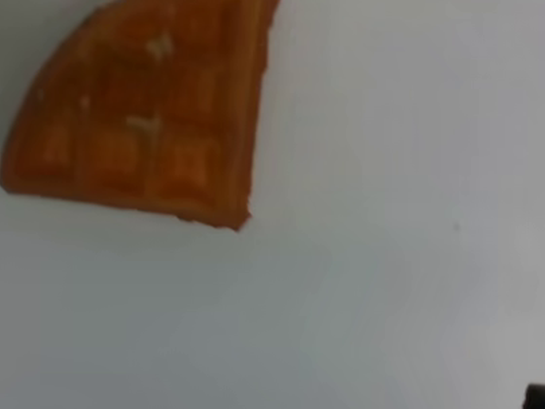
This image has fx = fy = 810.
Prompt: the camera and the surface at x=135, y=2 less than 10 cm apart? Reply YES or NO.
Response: NO

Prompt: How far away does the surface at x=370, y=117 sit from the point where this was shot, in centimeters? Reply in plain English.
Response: It's about 29 cm away.

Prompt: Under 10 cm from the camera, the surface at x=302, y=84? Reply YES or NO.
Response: NO

